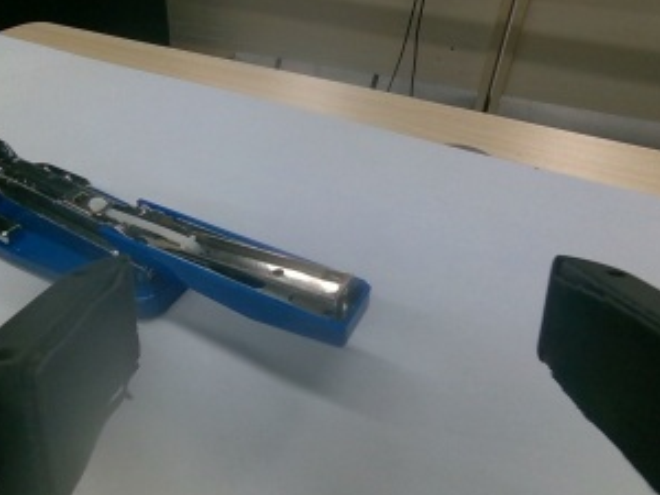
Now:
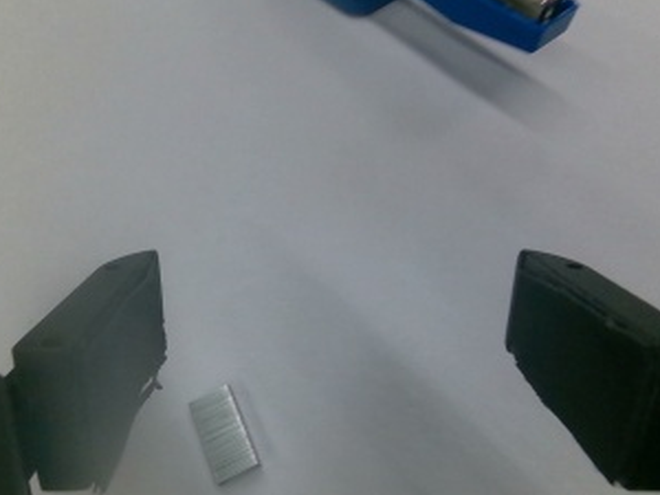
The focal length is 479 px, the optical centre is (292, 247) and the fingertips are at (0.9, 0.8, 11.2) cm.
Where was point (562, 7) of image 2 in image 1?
[355, 295]
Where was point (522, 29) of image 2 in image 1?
[325, 326]
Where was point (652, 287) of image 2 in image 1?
out of view
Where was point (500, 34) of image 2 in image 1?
[305, 331]
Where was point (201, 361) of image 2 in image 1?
out of view
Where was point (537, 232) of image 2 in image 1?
out of view
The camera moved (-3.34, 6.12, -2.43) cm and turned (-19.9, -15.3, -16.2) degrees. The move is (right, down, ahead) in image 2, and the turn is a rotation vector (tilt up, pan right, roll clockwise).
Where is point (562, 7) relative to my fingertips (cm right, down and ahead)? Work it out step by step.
In image 1: (355, 295)
Lens distortion: small
With the camera's turn undone = (355, 295) rotated by (19.9, 15.3, 16.2) degrees = (502, 162)
Shift in y = 162 − 7 = 155 px
Pixels from centre = 162 − 247 = -85 px
Depth = (focal length × move down − pixels from centre × move ahead) / shift = (479 × 6.12 − (-85) × (-2.43)) / 155 = (2931.48 − 206.55) / 155 = 2724.93 / 155 = 17.6 cm
Right of the camera ≈ 10.1 cm
Down from the camera ≈ -9.0 cm
Offset = (right, down, depth) − fingertips = (10.1, -9.0, 17.6) − (0.9, 0.8, 11.2) = (9.2, -9.8, 6.4) cm
If I closed now, would that point be between the fingertips? no
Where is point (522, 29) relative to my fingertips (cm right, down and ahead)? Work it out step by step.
In image 1: (325, 326)
Lens distortion: small
With the camera's turn undone = (325, 326) rotated by (19.9, 15.3, 16.2) degrees = (458, 184)
Shift in y = 184 − 29 = 155 px
Pixels from centre = 184 − 247 = -63 px
Depth = (focal length × move down − pixels from centre × move ahead) / shift = (479 × 6.12 − (-63) × (-2.43)) / 155 = (2931.48 − 153.09) / 155 = 2778.39 / 155 = 17.9 cm
Right of the camera = (x − centre x) × depth / focal length = (522 − 292) × 17.9 / 479 = 8.6 cm
Down from the camera = (y − centre y) × depth / focal length = (29 − 247) × 17.9 / 479 = -8.1 cm
Offset = (right, down, depth) − fingertips = (8.6, -8.1, 17.9) − (0.9, 0.8, 11.2) = (7.7, -8.9, 6.7) cm
If I closed now, would that point be between the fingertips? no
